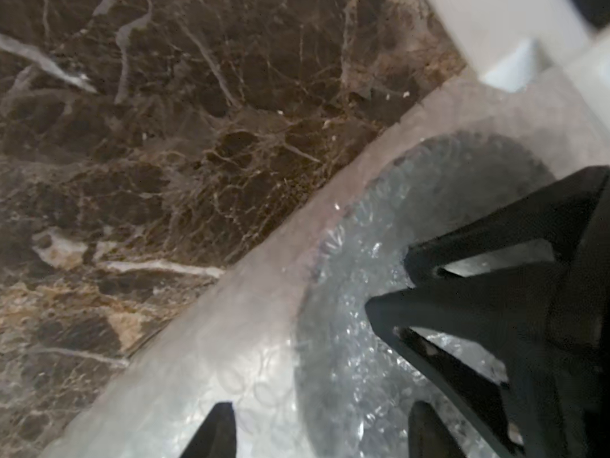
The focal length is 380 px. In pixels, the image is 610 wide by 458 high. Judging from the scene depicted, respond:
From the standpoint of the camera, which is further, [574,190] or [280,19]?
[280,19]

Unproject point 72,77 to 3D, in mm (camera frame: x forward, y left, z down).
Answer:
(134, 81, -50)

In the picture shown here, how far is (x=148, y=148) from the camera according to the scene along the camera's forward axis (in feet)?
0.473

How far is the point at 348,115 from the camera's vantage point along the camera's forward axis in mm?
162

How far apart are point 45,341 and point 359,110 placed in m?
0.148

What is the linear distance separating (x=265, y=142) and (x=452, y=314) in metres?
0.094

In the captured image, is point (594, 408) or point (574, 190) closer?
point (594, 408)

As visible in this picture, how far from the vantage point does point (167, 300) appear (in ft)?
0.512

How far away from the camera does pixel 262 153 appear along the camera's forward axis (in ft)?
0.510

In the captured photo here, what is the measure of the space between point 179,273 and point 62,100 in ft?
0.232

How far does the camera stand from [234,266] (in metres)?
0.160

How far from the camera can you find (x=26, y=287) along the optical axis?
142 millimetres

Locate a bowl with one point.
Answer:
[336, 369]

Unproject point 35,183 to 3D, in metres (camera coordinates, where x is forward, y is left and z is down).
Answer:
(0.137, 0.094, -0.015)

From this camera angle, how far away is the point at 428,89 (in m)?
0.170

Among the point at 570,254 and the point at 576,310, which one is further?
the point at 570,254

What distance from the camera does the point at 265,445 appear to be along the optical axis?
15.4cm

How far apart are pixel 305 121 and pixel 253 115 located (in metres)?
0.021
